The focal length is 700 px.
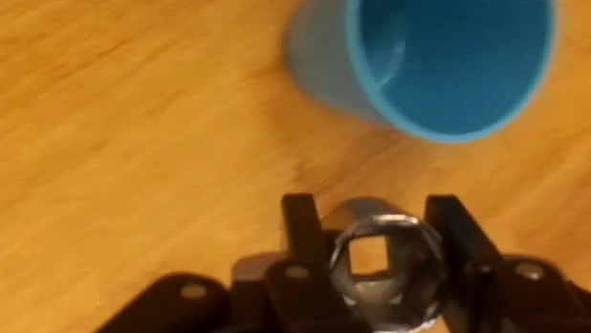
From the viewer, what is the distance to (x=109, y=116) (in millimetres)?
266

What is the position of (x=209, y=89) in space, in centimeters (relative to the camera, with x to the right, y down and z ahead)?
(-3.5, -3.1, 28.0)

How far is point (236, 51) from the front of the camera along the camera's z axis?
28.2 cm

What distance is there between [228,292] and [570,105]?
0.880 ft

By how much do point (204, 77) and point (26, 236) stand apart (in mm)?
92

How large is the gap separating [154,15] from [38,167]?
0.240ft

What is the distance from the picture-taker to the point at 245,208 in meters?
0.288

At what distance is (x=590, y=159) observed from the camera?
348 mm

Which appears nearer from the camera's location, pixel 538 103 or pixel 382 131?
pixel 382 131

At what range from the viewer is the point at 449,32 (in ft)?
0.883

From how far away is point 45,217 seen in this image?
26.0 centimetres

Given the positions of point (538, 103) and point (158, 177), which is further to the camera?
point (538, 103)

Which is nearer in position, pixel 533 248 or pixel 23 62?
pixel 23 62

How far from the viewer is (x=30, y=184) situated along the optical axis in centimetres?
25.7

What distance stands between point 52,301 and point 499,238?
0.201 meters

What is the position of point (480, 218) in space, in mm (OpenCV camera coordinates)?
(85, 24, 329)

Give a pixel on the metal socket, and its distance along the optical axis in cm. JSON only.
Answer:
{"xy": [405, 287], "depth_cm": 16.2}

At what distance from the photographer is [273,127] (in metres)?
0.290
